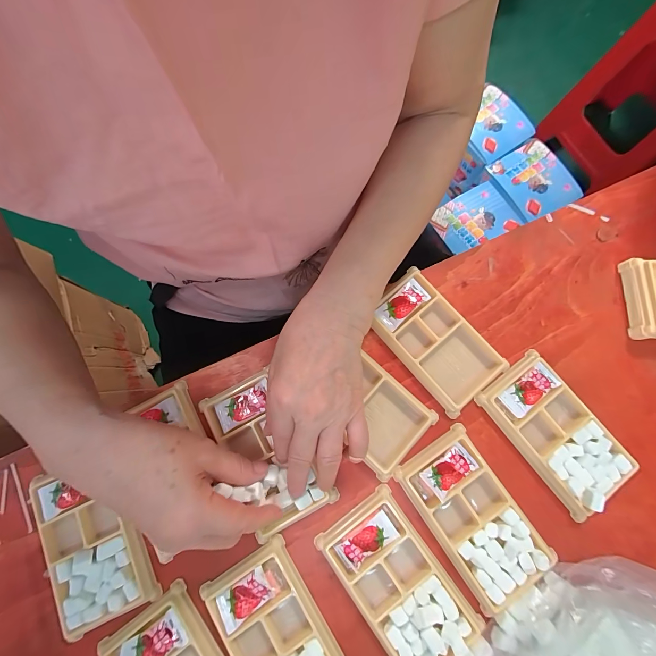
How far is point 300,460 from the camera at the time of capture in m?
0.235

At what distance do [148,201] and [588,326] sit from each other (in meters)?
0.417

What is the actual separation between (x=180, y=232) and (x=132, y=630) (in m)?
0.331

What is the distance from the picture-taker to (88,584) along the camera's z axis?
25.9cm

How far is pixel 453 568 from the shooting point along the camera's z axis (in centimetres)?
27.1

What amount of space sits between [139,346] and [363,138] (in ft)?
3.152

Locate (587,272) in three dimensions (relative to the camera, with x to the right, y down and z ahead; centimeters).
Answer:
(28.0, -5.9, 33.0)

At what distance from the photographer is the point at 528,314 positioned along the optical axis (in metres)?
0.321

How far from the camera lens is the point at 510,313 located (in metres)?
0.324

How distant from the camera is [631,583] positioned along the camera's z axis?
0.757 ft

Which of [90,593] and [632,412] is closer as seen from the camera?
[90,593]

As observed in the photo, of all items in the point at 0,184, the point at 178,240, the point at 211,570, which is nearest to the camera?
the point at 0,184

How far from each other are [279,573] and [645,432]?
0.362m

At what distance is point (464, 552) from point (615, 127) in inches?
60.71

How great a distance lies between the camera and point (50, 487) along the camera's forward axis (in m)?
0.275

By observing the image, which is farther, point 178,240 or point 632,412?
point 632,412

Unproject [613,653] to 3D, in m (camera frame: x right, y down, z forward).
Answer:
(0.220, 0.251, 0.236)

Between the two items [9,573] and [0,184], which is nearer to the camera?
[0,184]

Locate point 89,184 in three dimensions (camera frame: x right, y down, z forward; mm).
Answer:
(-151, -91, 193)

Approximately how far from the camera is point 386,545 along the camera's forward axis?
0.267 meters

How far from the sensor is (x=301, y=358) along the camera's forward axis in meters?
0.232

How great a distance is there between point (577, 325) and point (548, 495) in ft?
0.556

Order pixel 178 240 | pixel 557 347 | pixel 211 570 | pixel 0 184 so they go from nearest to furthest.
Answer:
pixel 0 184
pixel 178 240
pixel 211 570
pixel 557 347
